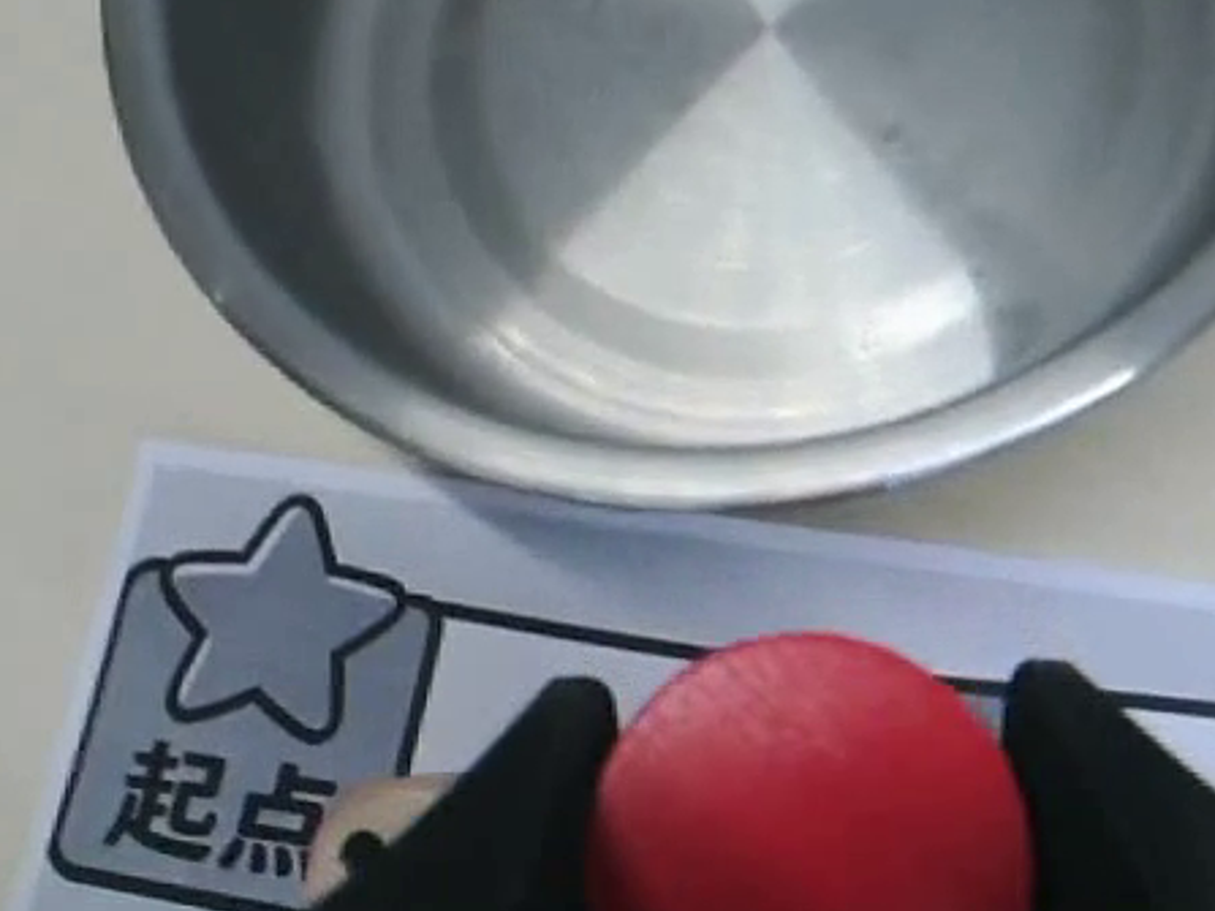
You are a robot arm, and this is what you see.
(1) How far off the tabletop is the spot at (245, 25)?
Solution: approximately 2.3 cm
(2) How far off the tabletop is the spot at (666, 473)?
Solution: approximately 4.4 cm
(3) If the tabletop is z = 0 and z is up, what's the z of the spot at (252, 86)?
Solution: approximately 2.2 cm
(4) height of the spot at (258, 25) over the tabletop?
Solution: approximately 1.9 cm
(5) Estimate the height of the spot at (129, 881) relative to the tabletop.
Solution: approximately 0.0 cm
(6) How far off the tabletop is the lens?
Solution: approximately 19.5 cm
